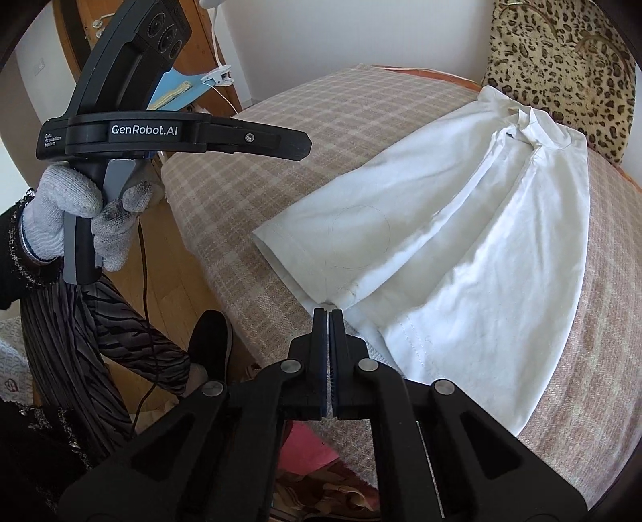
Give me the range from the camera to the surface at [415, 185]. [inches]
7.5 inches.
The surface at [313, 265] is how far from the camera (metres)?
0.159 metres.
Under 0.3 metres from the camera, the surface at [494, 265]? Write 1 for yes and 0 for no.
1
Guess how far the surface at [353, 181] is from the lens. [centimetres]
19.7 centimetres.
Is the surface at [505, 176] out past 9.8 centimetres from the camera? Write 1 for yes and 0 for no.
1
